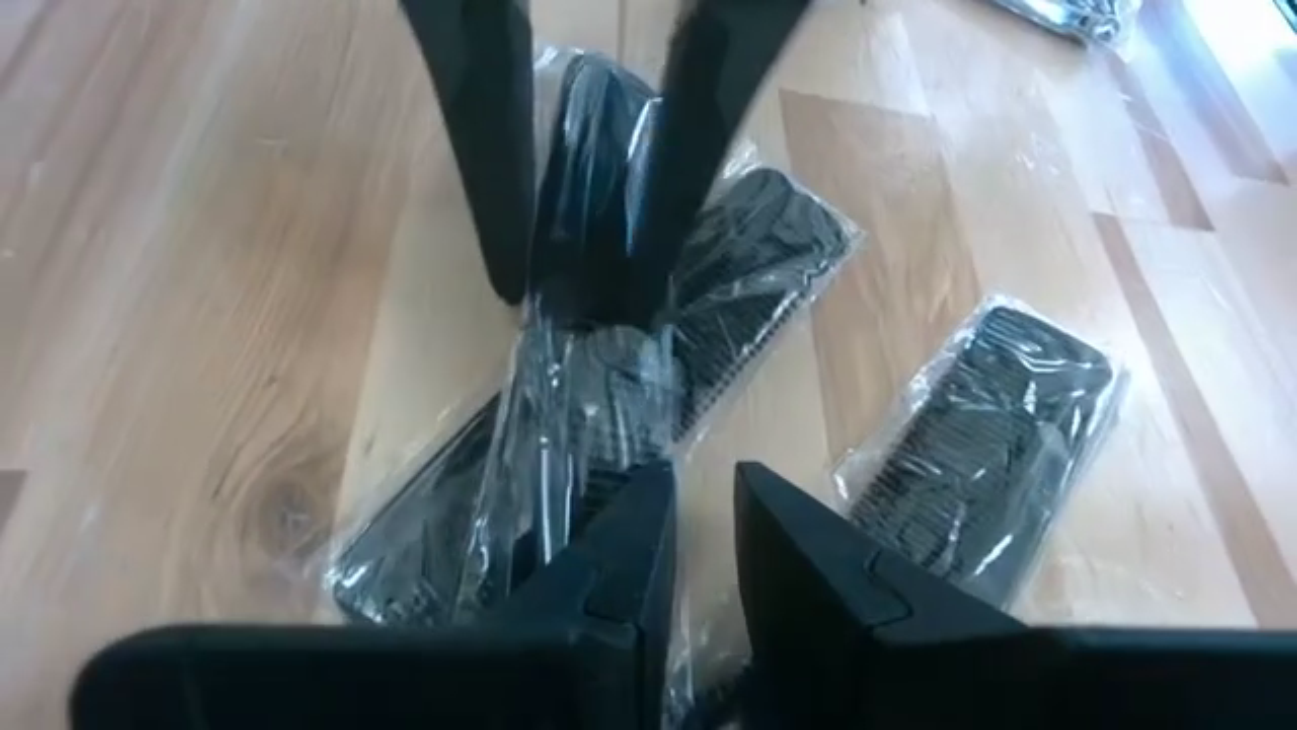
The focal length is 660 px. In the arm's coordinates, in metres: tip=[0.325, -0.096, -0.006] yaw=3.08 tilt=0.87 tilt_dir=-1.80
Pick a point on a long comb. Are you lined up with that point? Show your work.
Long comb: pixel (590, 434)
Going straight down, the gripper lands at: (697, 504)
Gap right in the picture ≈ -0.021 m
Gap up in the picture ≈ 0.009 m
Picture right, in the arm's axes = (cos(yaw), sin(yaw)) = (cos(3.08), sin(3.08)) = (-0.998, 0.062)
Picture up, in the arm's axes = (-sin(yaw), cos(yaw)) = (-0.062, -0.998)
Move = gap right × picture right + gap up × picture up = -0.021 × (-0.998, 0.062) + 0.009 × (-0.062, -0.998) = (0.020, -0.010) m
Goal = tip + move = (0.325, -0.096) + (0.020, -0.010) = (0.345, -0.106) m
Length of the move = √(0.020² + (-0.010)²) = 0.022 m
Lined up (within 0.02 m)? 0.022 ≥ 0.02, so no
